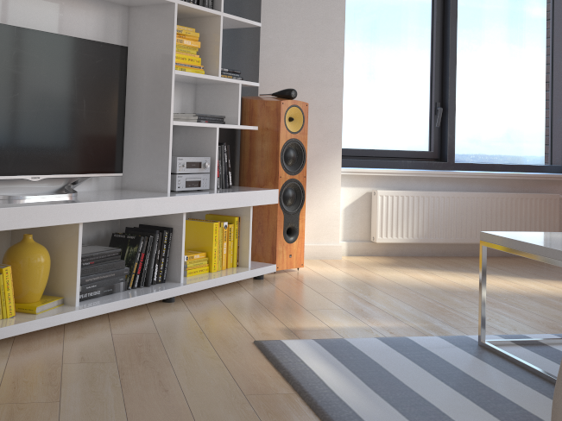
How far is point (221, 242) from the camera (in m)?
4.093
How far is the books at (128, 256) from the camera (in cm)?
351.6
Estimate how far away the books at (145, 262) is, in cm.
358.7
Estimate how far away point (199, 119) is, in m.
4.117
